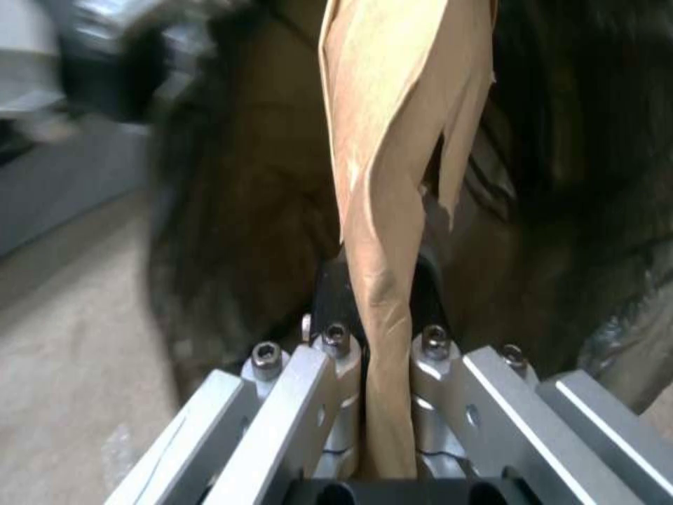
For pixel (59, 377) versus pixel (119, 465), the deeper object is pixel (59, 377).
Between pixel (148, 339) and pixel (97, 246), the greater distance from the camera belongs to pixel (97, 246).
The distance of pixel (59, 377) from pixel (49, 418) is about 54 mm.
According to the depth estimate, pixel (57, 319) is 671 mm from the camera.
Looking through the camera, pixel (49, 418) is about 588 mm away.
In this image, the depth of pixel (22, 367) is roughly 643 mm.
